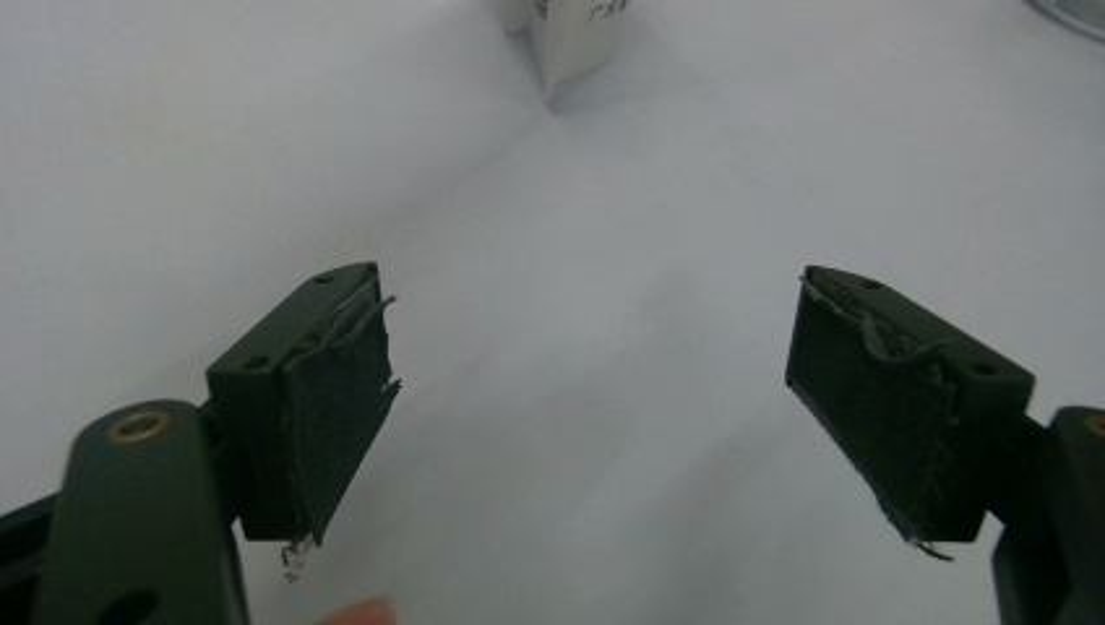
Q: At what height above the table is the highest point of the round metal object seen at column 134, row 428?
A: 4.3 centimeters.
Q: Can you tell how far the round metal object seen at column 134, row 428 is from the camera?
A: 7.7 centimeters.
